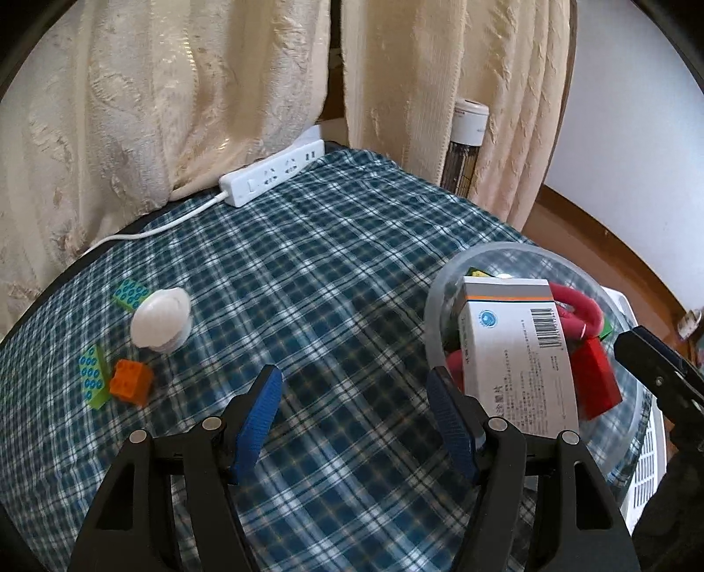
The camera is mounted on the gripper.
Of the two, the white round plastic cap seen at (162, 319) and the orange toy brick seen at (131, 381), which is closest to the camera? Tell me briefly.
The orange toy brick is nearer.
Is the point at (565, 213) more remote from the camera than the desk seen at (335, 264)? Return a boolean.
True
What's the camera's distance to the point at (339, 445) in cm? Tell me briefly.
The point at (339, 445) sits about 15.2 cm away.
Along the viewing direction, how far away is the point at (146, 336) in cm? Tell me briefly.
17.7 cm from the camera.
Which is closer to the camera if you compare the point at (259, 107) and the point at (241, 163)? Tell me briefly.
The point at (259, 107) is the nearer one.
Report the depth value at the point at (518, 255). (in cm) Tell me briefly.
Roughly 24.0 cm.
